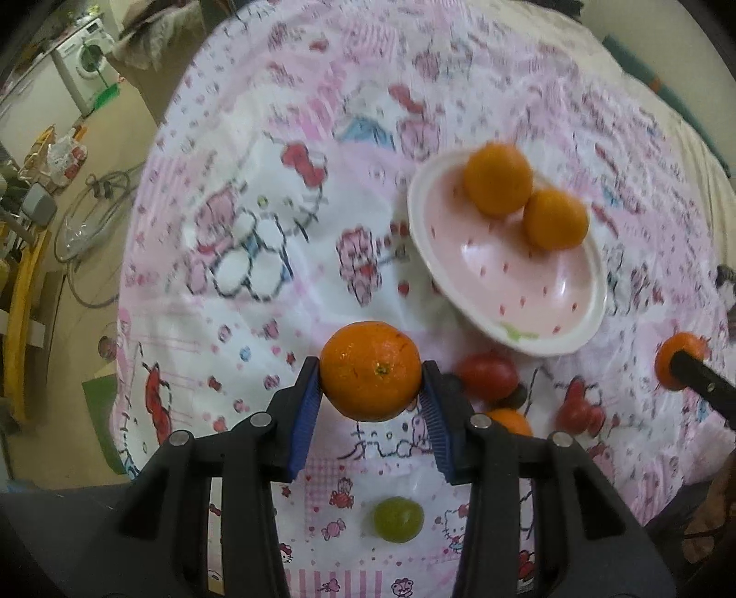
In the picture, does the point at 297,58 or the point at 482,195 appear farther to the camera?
the point at 297,58

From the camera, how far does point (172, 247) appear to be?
0.606ft

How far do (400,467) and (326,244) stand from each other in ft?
0.505

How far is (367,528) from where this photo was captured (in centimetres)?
13.1

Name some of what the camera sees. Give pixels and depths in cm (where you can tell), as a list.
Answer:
- green fruit (398, 519): 12.1 cm
- dark small fruit (517, 396): 16.5 cm
- plate (460, 299): 17.0 cm
- half-hidden orange (510, 421)

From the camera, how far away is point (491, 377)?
0.162 metres

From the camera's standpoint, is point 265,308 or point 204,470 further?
point 265,308

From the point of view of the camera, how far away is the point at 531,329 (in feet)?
0.612

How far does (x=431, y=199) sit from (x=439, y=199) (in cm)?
1.0

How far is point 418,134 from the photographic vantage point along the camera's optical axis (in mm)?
239

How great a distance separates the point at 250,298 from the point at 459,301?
12.9cm

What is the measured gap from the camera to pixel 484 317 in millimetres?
173

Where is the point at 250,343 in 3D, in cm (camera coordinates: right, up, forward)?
(-7.1, -2.9, 15.7)

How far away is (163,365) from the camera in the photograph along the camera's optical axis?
15.0 centimetres

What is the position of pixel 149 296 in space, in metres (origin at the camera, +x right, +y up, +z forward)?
(-0.179, -0.001, 0.180)

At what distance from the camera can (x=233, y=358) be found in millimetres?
150

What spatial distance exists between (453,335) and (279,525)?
16.9 cm

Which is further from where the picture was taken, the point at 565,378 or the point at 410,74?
the point at 410,74
